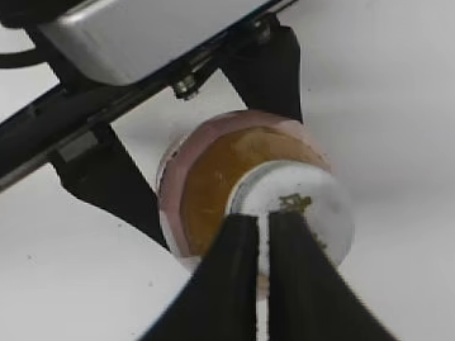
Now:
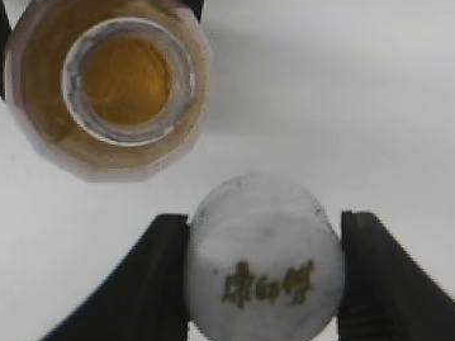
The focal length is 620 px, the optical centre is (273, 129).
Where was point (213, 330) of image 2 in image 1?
moved
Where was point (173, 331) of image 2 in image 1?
on the gripper
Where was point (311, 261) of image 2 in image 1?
moved
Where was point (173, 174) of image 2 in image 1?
hidden
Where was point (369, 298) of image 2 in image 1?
on the gripper
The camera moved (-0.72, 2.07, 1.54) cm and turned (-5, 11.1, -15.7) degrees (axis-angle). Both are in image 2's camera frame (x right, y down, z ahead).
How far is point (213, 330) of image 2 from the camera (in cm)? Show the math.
Same point in image 1: it moved, so can't triangulate
Depth by eye ~ 10.9 cm
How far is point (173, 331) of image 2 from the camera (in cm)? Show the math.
Same point in image 1: it moves with the camera, so can't triangulate
Depth by eye ~ 9.9 cm
